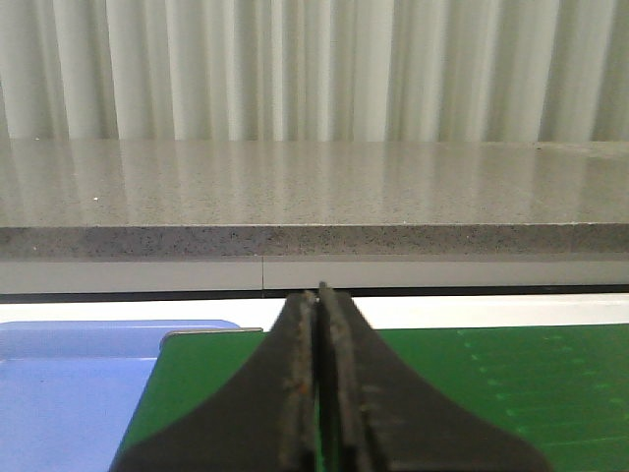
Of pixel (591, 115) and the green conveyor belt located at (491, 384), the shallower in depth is the green conveyor belt located at (491, 384).
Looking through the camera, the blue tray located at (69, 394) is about 41.5 centimeters away.
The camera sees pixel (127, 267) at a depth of 57.3 centimeters.
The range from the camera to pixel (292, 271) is 58.6 centimeters.
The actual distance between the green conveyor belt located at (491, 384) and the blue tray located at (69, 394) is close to 34.3 centimeters.
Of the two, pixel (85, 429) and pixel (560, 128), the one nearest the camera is pixel (85, 429).
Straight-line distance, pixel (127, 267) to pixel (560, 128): 98.1 centimeters.
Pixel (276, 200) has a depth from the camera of 66.0 centimeters.
